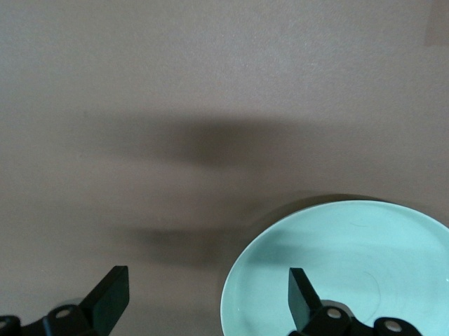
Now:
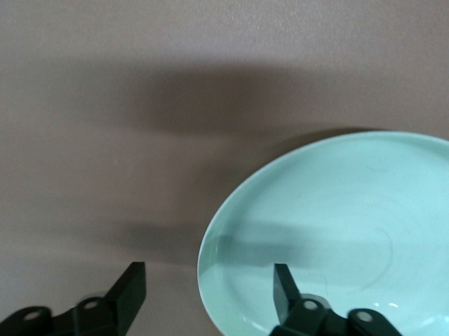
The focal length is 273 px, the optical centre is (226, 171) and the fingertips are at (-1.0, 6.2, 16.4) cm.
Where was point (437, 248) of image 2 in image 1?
[417, 290]
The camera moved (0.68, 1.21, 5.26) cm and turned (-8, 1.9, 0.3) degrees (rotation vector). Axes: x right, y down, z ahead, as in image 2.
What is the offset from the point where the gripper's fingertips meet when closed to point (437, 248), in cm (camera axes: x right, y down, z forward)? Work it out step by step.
In image 1: (417, 290)
Lens distortion: small
Corrected for the turn = (417, 290) rotated by (8, -1.9, -0.3) degrees = (396, 244)
Shift in x = 396 - 437 = -41 px
Pixels from centre = 396 - 226 = 170 px
Depth = (focal length × move right - pixels from centre × move ahead) / shift = (273 × 0.68 - 170 × 5.26) / (-41) = (185.64 - 894.2) / (-41) = -708.56 / (-41) = 17.3 cm
Right of the camera ≈ 13.5 cm
Down from the camera ≈ 5.0 cm
Offset = (right, down, depth) - fingertips = (13.5, 5.0, 17.3) - (-1.0, 6.2, 16.4) = (14.5, -1.2, 0.9) cm
Between the fingers? no
